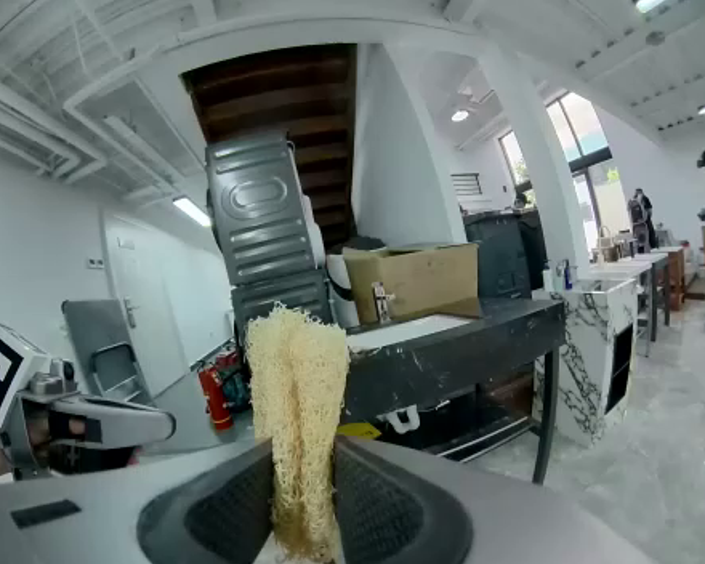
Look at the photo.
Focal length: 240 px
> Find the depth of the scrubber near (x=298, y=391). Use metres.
Roughly 0.089 metres from the viewpoint.
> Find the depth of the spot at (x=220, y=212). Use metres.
Roughly 1.180 metres from the viewpoint.
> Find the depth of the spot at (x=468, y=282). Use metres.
Roughly 1.194 metres from the viewpoint.
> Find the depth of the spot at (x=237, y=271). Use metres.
Roughly 1.193 metres from the viewpoint.
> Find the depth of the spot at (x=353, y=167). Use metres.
Roughly 2.426 metres from the viewpoint.
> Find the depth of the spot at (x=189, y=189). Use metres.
Roughly 2.604 metres from the viewpoint.
